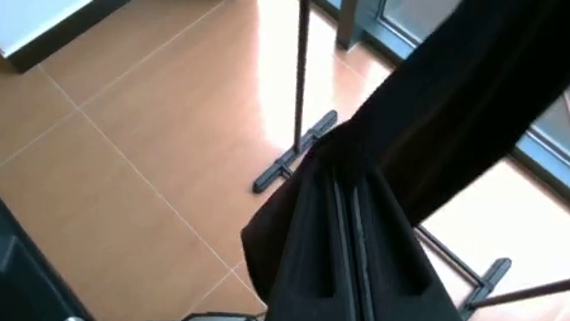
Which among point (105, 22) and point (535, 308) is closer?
point (535, 308)

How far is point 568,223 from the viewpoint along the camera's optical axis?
1.266m

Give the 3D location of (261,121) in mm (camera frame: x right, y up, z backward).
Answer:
(-78, 135, -1457)

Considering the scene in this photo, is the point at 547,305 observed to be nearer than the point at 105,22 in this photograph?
Yes

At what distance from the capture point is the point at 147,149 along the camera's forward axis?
4.686ft

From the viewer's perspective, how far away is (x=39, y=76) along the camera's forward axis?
61.27 inches

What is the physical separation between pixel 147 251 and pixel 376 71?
39.63 inches

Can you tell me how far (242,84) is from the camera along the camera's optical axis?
152.1cm

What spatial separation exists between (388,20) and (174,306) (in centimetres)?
123.1

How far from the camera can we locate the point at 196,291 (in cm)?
123.0

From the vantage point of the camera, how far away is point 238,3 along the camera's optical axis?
1.673m

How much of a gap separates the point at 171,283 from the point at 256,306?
26.7 centimetres

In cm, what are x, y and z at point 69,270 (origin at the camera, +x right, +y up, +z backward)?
(-65.2, -33.6, -126.2)

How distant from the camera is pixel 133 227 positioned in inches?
51.86

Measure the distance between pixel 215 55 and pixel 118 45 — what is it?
0.372m

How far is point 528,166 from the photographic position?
52.65 inches

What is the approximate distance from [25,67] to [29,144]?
1.041ft

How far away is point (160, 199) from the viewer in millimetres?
1353

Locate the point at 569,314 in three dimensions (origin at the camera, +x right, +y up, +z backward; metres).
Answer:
(0.864, -0.464, -1.157)

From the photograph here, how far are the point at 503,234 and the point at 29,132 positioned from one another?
1620mm

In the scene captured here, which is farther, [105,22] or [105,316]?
[105,22]
